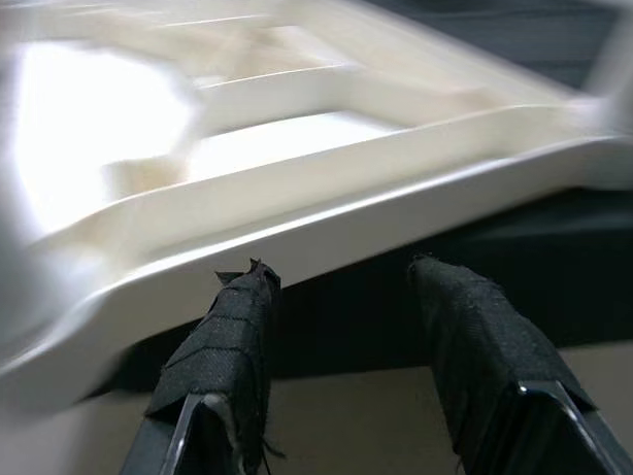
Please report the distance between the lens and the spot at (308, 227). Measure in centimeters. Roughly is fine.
about 15 centimeters
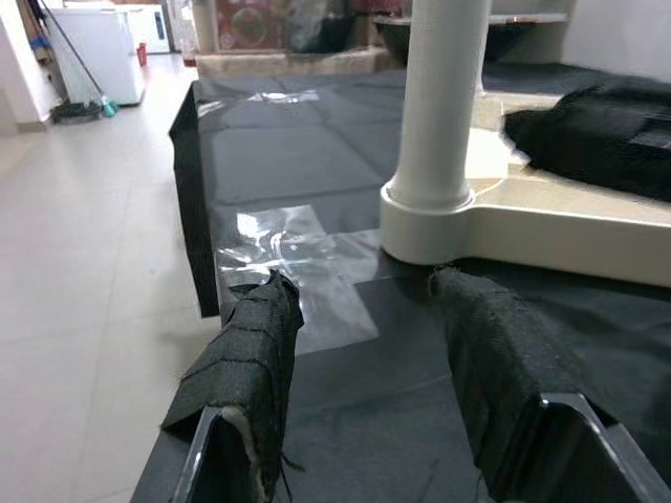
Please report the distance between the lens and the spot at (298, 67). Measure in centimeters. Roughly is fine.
about 119 centimeters
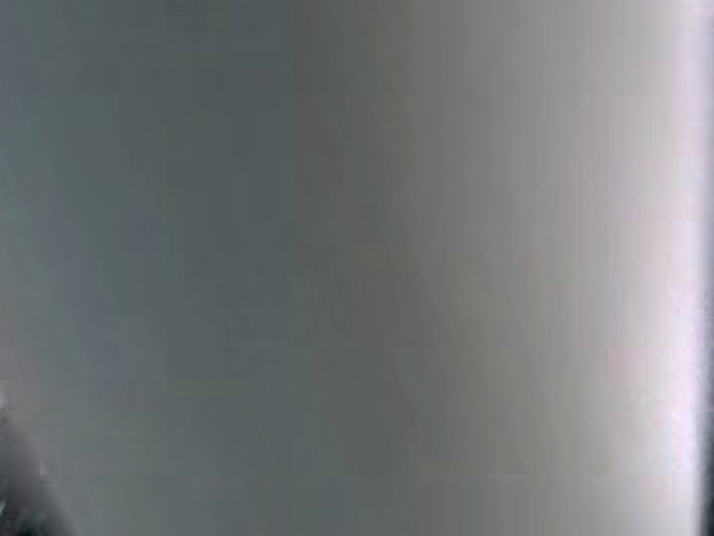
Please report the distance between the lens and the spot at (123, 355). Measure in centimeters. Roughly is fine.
about 4 centimeters
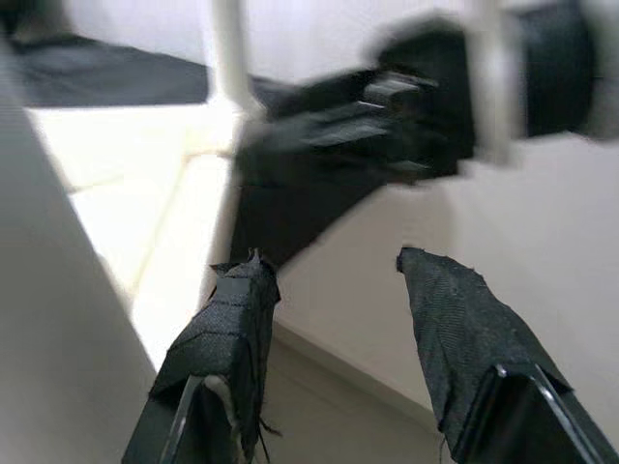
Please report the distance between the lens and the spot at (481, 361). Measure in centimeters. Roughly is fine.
about 7 centimeters
